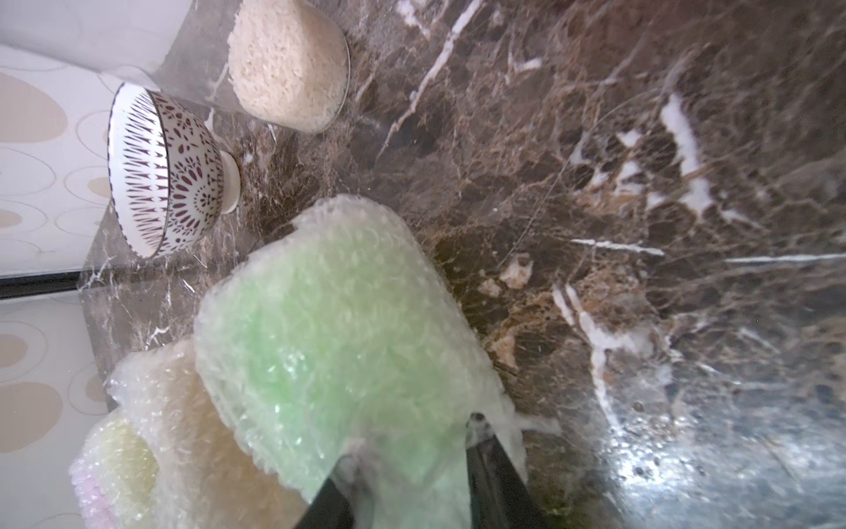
If this photo were mirrored horizontally, on which side of the gripper would the bubble wrap tube at (213,489) appear, left or right?
right

Which side border of the image, left or right, has less space between it and the bubble wrap tube at (213,489)?
left

